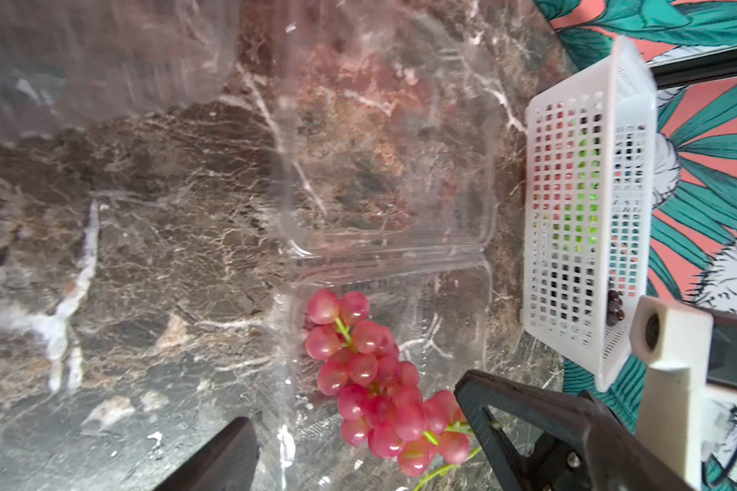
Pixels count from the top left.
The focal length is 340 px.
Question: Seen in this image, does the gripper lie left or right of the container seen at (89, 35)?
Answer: Right.

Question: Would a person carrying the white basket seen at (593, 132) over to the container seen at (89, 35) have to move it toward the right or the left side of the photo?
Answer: Left.

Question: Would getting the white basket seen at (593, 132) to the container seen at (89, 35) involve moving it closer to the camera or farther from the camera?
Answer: Closer.

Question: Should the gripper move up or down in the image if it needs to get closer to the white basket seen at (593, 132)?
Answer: Up.

